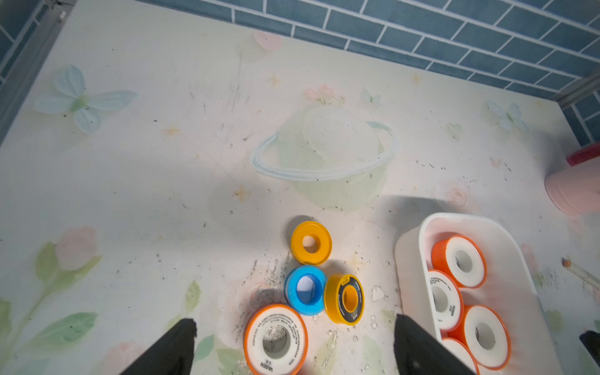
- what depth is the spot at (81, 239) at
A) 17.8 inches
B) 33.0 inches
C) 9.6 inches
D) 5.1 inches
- C) 9.6 inches
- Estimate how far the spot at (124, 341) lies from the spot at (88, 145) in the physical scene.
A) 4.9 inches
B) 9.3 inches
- B) 9.3 inches
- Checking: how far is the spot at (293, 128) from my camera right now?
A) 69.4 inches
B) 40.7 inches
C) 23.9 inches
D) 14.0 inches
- D) 14.0 inches
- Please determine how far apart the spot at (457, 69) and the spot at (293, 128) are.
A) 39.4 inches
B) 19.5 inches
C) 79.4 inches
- B) 19.5 inches
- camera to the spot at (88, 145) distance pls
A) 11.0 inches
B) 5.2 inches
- A) 11.0 inches
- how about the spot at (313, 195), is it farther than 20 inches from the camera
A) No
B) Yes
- A) No
